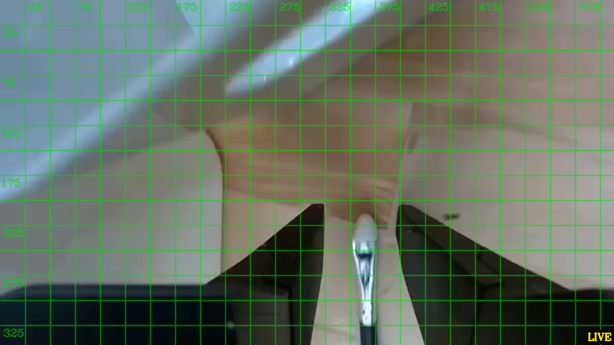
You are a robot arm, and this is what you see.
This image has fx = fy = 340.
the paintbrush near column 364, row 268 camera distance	4.7 inches
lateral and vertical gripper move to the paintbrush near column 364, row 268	0.1 inches right; 0.9 inches down
